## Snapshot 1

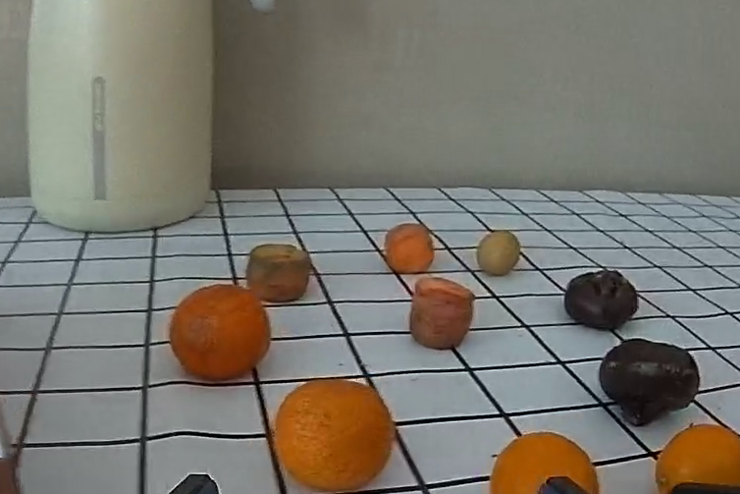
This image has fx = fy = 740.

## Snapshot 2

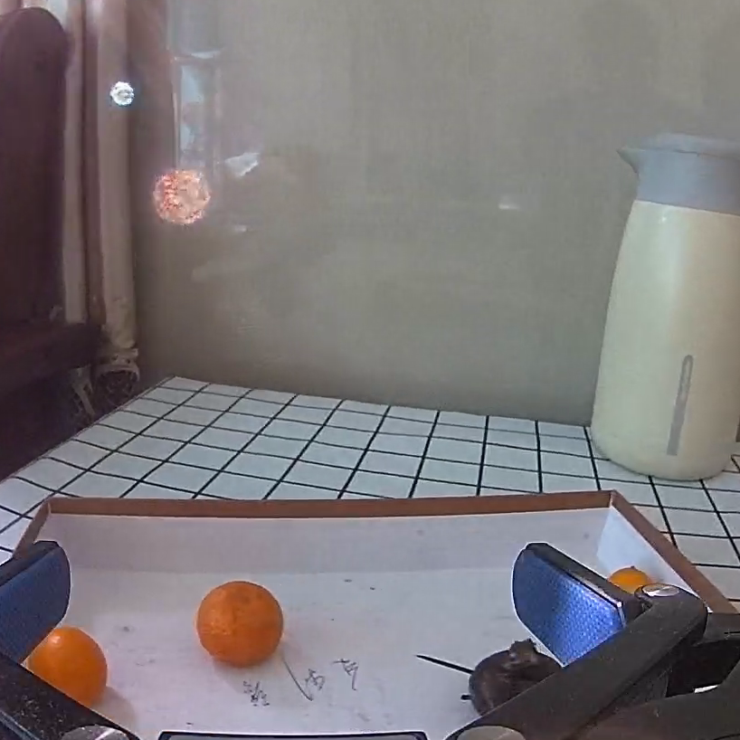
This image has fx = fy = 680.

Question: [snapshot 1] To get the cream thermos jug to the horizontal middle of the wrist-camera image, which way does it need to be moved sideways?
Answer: Right.

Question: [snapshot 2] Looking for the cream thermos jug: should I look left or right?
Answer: Right.

